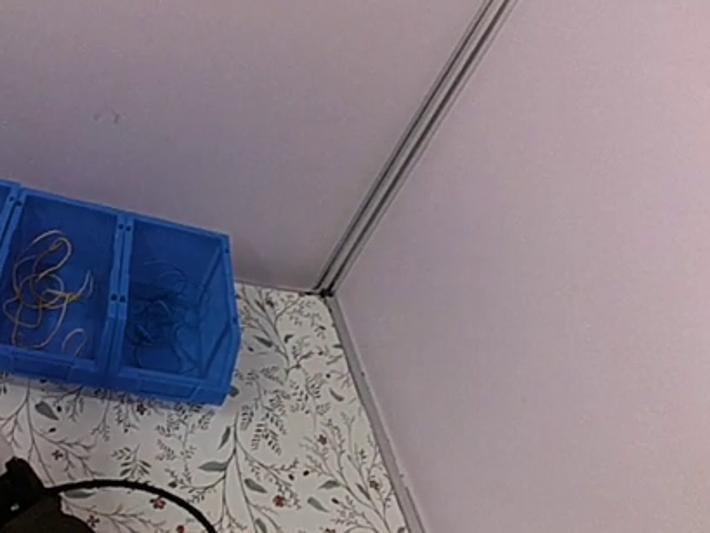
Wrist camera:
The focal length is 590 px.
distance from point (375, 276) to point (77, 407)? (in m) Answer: 0.51m
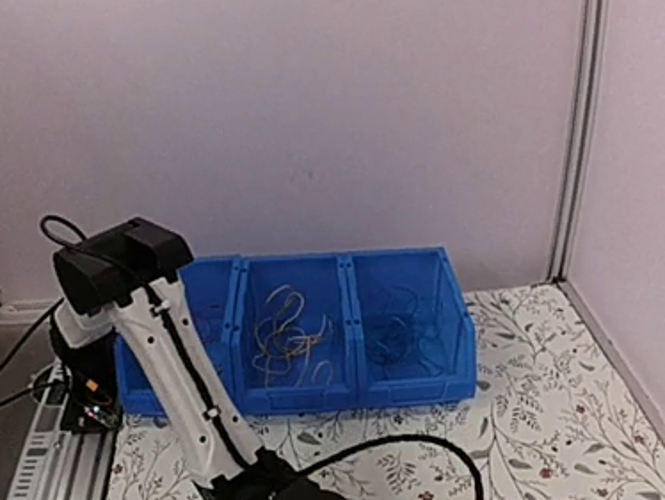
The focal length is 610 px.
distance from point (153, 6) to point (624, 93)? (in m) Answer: 0.68m
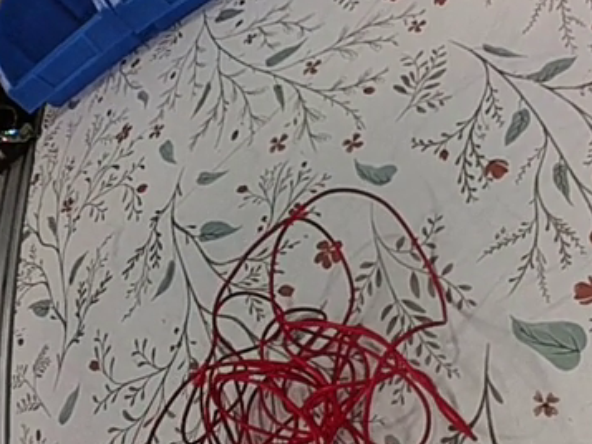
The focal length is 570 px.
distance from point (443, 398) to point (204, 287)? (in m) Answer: 0.16m
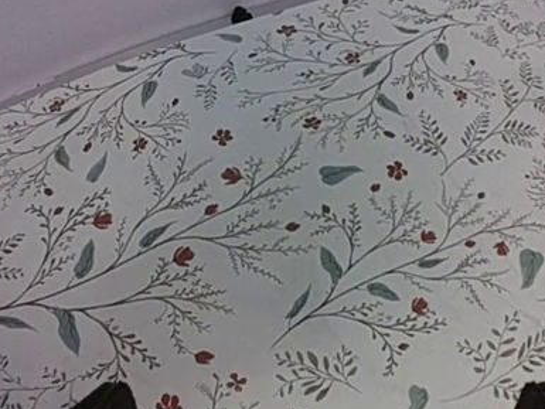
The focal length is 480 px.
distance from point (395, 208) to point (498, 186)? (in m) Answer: 0.09m
